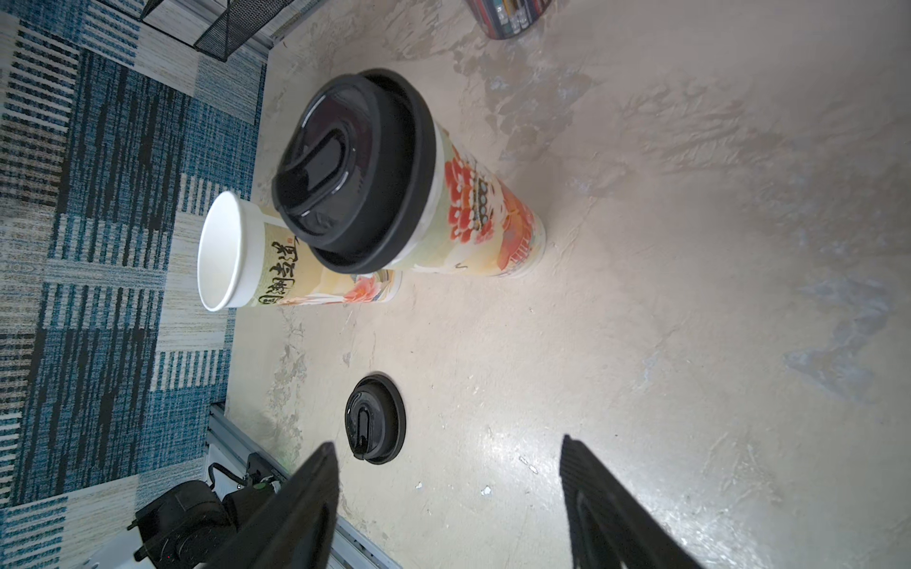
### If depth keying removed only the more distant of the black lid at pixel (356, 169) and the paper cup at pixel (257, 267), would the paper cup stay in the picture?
No.

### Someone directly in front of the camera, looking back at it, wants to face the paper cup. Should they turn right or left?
Right.

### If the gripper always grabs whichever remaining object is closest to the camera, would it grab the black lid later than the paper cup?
No.

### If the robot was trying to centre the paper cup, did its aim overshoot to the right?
Yes.

